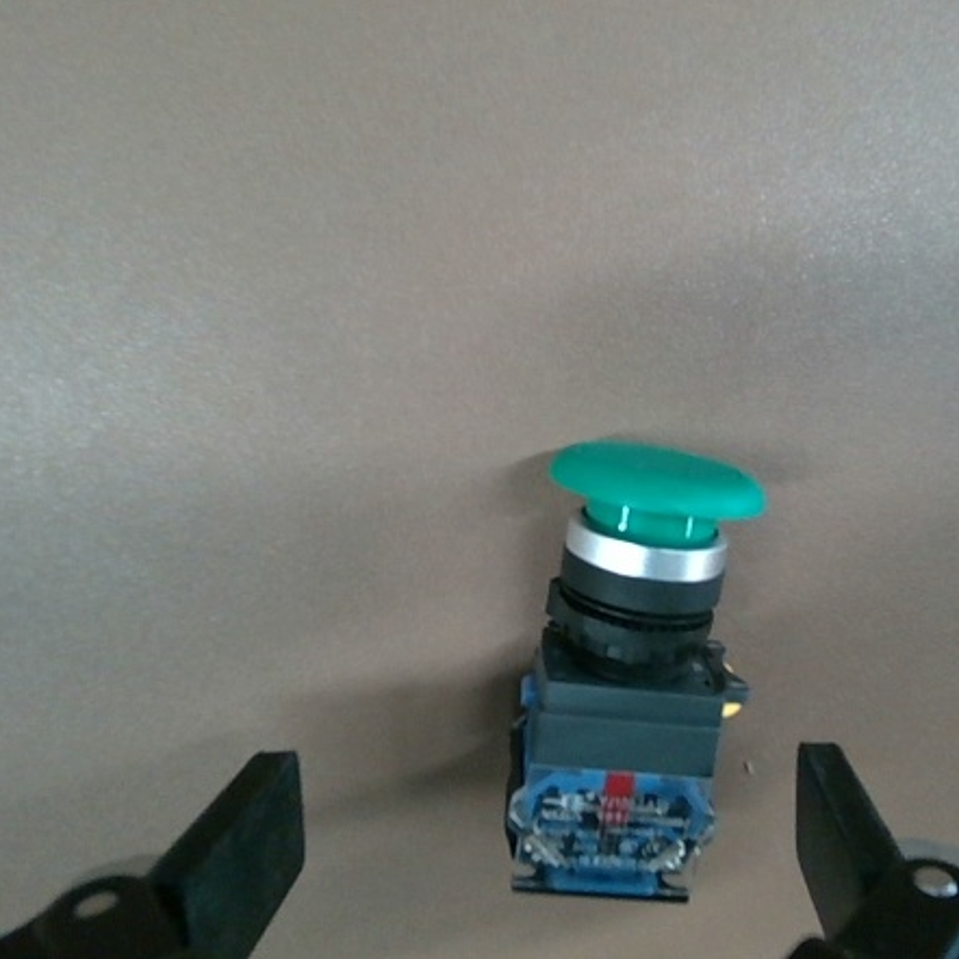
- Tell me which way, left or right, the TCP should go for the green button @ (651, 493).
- Right.
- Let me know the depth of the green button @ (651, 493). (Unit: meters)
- 0.141 m.
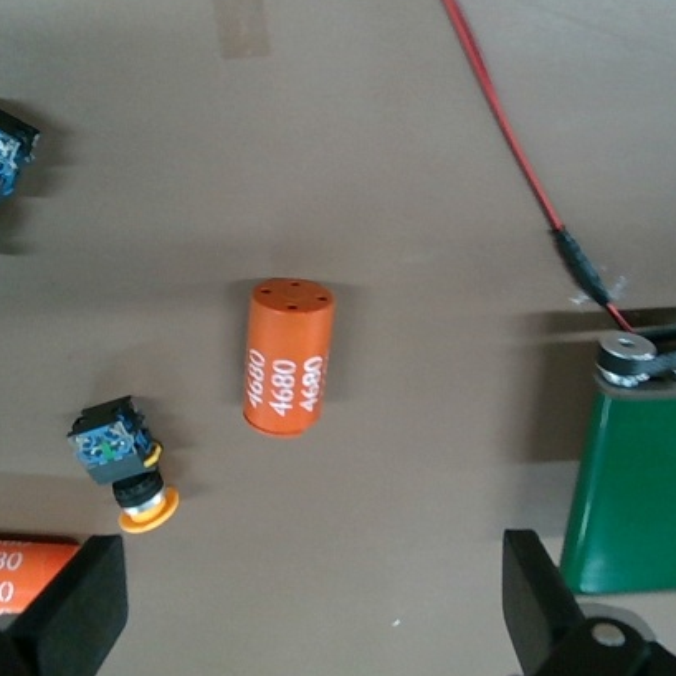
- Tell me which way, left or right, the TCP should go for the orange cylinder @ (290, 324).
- Left.
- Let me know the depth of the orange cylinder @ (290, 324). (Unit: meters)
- 0.334 m.
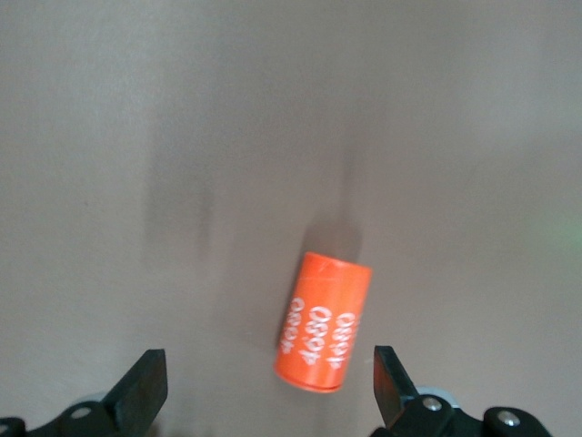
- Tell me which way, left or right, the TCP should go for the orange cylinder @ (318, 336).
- Right.
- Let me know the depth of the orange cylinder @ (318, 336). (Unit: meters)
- 0.213 m.
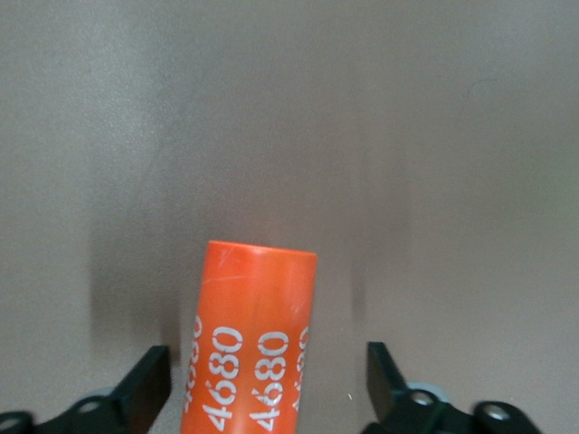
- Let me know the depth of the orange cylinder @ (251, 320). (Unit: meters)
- 0.125 m.
